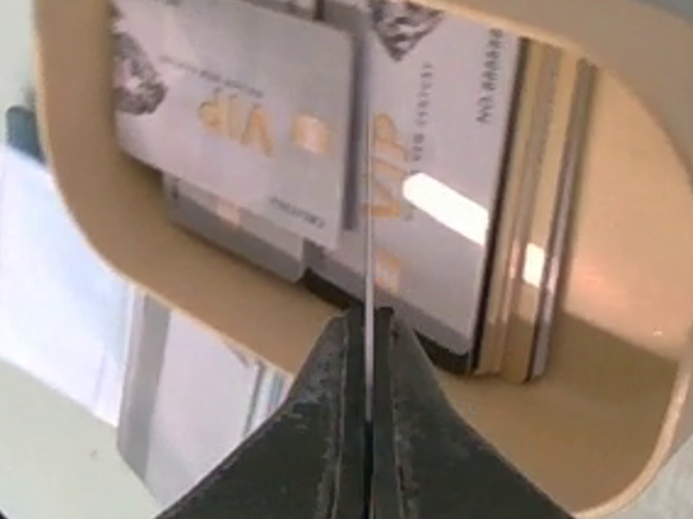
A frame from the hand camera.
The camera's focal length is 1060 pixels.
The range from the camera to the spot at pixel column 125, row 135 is 299 millimetres.
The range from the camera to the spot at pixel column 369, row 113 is 238 millimetres.
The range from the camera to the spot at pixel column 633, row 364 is 230 millimetres.
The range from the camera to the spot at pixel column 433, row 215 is 236 millimetres.
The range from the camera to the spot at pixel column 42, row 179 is 351 millimetres.
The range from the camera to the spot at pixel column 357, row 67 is 237 millimetres.
